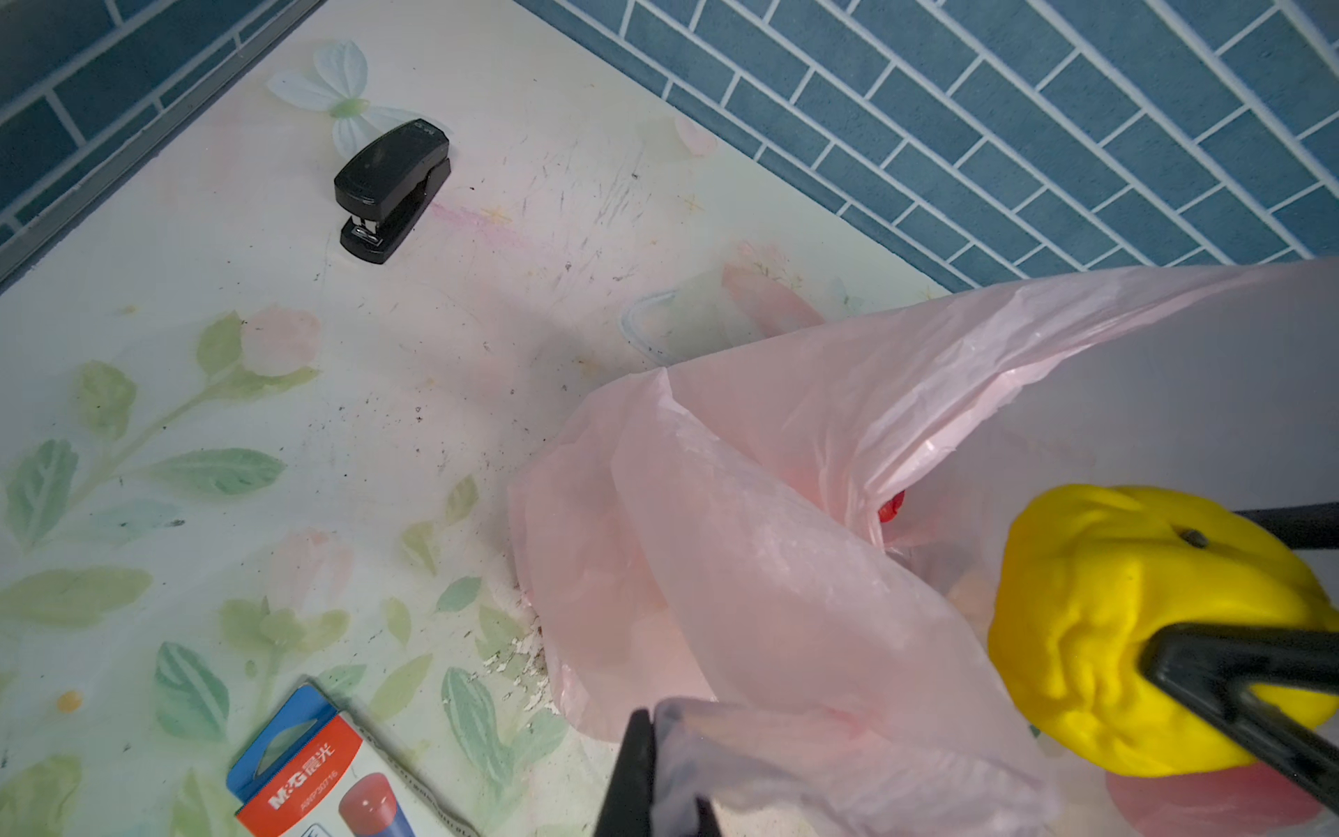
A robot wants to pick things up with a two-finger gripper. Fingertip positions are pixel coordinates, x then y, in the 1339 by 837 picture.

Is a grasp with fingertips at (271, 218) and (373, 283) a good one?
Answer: No

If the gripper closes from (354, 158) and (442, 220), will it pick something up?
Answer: Yes

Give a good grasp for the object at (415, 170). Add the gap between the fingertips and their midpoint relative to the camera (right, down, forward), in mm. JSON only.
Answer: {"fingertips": [[328, 183], [448, 206]], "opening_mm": 74, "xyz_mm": [-183, -172, 330]}

